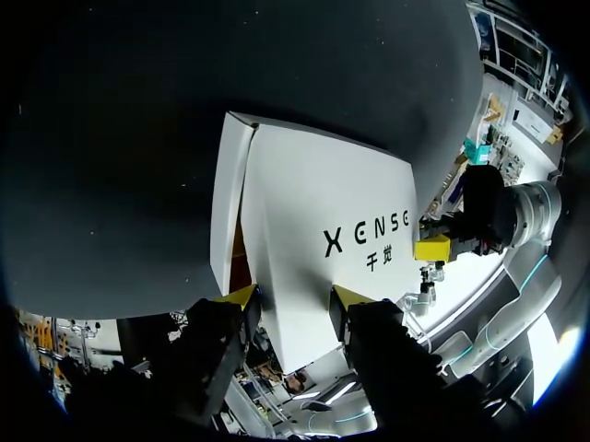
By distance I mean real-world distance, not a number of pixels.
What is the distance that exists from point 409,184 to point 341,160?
0.128 meters

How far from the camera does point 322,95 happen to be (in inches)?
4.97

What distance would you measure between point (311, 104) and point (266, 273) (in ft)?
0.394

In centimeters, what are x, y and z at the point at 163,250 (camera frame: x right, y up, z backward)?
(-11.2, -2.8, -13.5)

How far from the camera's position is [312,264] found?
0.372 feet

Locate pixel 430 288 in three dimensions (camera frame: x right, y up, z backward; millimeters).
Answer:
(990, -536, -1125)

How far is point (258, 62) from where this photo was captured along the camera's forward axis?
0.290 feet

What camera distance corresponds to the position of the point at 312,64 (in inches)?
4.13

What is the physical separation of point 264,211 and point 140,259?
0.128m

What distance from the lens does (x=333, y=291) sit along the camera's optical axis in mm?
113

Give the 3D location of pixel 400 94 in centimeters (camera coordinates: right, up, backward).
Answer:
(11.7, 13.8, -16.5)

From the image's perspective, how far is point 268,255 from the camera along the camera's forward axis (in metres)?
0.097

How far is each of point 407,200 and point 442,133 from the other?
0.250 m

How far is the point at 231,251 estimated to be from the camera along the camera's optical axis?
4.94 inches

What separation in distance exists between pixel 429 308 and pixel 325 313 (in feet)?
4.704

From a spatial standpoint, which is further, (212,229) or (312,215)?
(212,229)

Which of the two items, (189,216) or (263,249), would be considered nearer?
(263,249)

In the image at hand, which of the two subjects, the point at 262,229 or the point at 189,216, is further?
the point at 189,216

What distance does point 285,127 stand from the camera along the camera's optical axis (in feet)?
0.317

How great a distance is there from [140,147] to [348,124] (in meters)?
0.166

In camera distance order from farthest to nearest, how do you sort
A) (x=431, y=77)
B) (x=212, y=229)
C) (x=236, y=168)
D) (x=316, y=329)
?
(x=431, y=77), (x=212, y=229), (x=316, y=329), (x=236, y=168)

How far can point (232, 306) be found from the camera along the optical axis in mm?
84

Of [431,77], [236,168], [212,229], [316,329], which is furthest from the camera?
[431,77]
